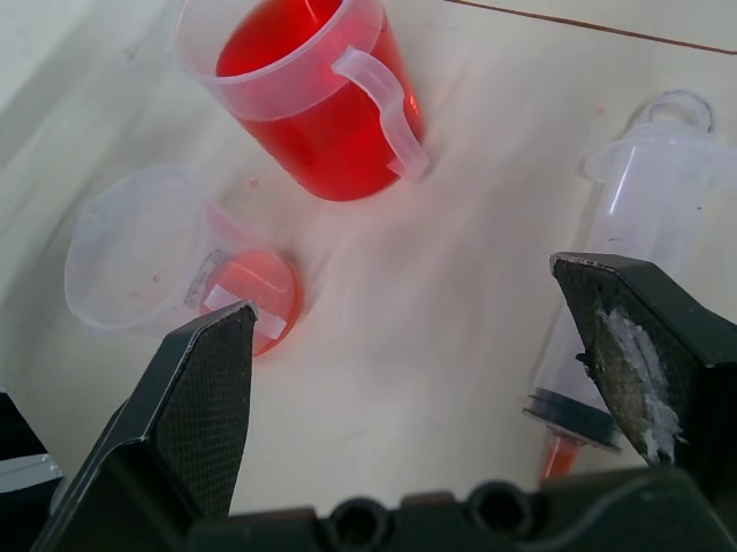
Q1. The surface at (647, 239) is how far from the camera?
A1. 16.8 centimetres.

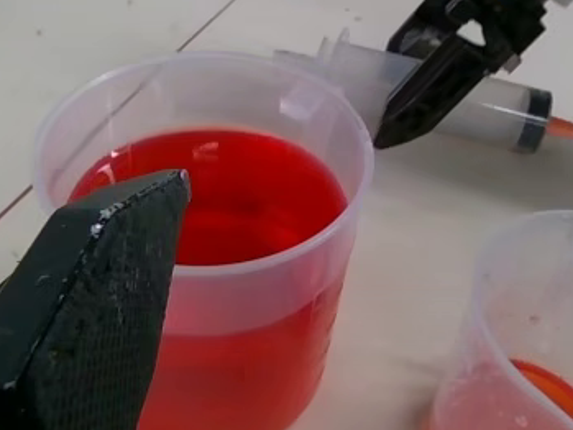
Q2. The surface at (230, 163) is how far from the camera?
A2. 22.0 centimetres.

